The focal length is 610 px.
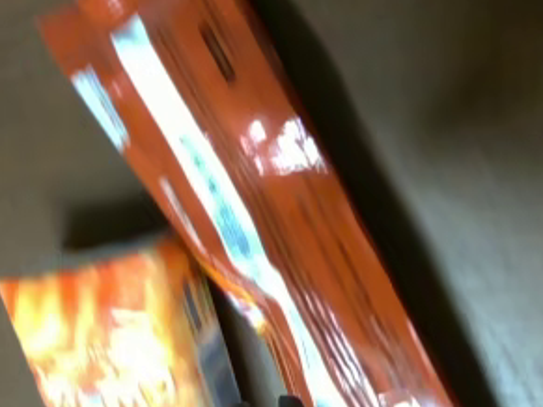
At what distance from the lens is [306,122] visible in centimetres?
13.1

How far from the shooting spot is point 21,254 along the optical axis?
0.189m

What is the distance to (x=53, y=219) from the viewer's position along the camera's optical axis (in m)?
0.181

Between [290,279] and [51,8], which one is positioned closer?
[290,279]

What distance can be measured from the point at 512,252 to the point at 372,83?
4.9cm

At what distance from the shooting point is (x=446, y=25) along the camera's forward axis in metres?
0.132

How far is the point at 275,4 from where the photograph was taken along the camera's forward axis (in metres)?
0.144

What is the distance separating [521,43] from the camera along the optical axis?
128mm

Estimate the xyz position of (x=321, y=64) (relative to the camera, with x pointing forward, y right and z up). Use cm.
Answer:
(14.3, 1.2, 3.2)

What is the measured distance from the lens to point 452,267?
142 mm

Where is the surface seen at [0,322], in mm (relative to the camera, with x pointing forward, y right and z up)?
(199, -91, -40)

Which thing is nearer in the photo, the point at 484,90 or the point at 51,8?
the point at 484,90

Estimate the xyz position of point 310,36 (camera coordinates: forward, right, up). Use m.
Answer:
(0.143, 0.009, 0.039)

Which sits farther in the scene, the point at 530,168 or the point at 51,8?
the point at 51,8

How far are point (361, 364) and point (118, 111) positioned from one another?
81 millimetres

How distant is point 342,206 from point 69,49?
75 mm

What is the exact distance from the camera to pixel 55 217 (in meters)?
0.181

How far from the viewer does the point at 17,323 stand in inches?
6.06

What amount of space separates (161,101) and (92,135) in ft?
0.138

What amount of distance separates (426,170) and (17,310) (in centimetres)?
10.8

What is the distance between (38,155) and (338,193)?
0.097 metres
